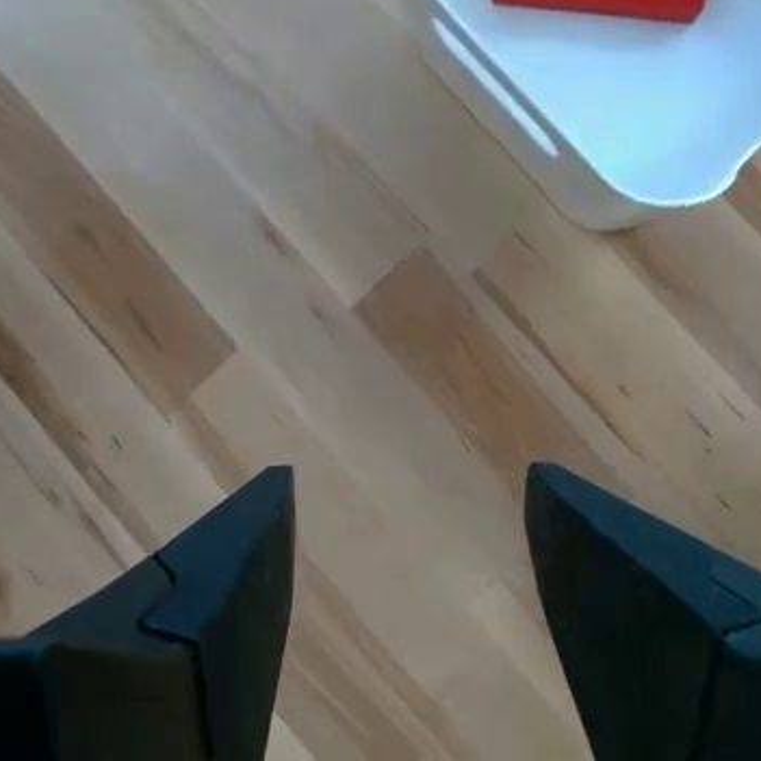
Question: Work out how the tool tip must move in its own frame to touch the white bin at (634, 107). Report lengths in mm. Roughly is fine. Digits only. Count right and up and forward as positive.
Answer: 98, 57, 193

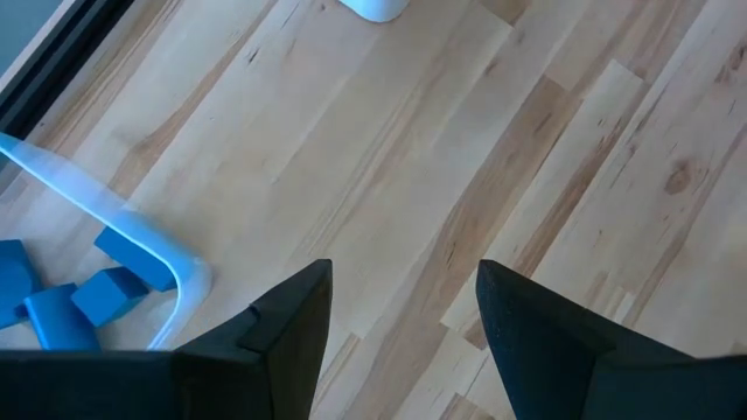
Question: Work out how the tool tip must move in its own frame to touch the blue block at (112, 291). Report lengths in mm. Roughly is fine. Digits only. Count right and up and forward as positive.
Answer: -199, -88, 135

